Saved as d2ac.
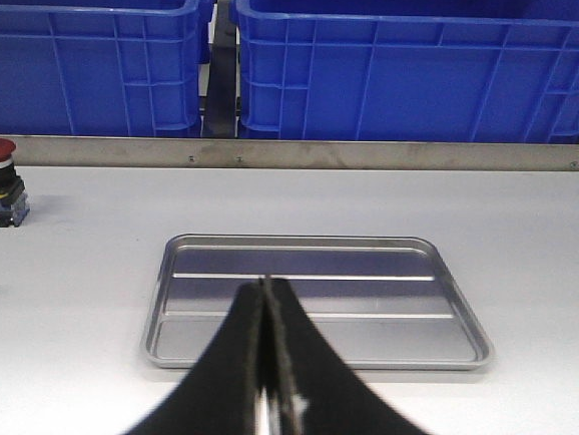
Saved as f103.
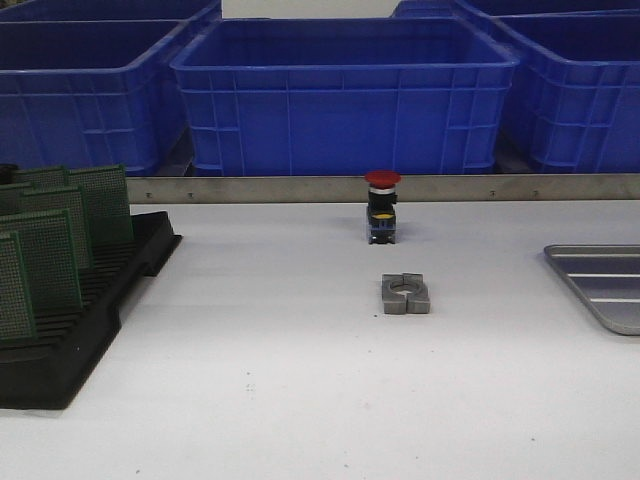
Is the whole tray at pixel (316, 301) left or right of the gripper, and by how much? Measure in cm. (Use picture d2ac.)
Right by 4.2 centimeters
